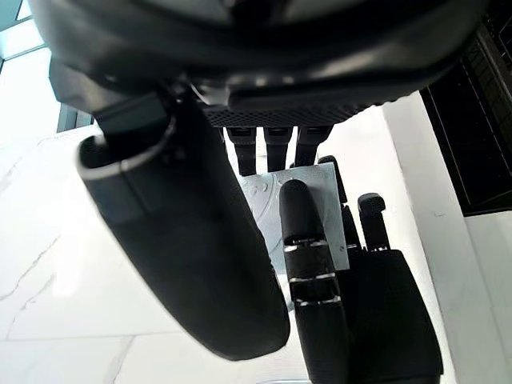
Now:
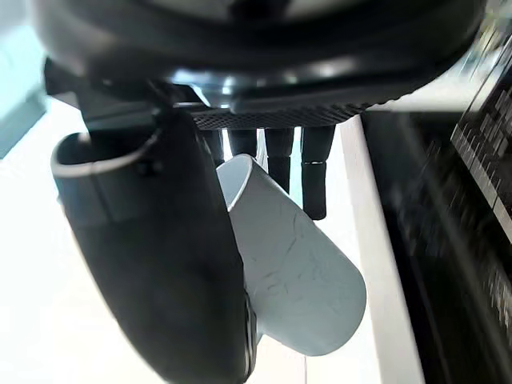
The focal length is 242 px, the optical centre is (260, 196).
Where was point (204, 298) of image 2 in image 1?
on the gripper
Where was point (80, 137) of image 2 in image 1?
on the gripper
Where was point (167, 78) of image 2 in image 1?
on the gripper
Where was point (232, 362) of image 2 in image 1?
on the gripper
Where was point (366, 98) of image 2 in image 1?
on the gripper
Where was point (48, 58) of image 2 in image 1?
on the gripper
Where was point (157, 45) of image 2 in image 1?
on the gripper
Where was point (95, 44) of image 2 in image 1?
on the gripper
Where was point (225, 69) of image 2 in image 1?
on the gripper
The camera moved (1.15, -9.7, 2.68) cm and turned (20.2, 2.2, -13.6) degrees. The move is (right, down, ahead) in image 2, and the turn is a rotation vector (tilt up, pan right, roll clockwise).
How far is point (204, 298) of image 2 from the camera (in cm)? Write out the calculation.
Same point in image 1: it moves with the camera, so can't triangulate
Estimated depth ≈ 6.5 cm
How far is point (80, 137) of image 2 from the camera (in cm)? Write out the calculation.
Same point in image 1: it moves with the camera, so can't triangulate
Estimated depth ≈ 5.1 cm
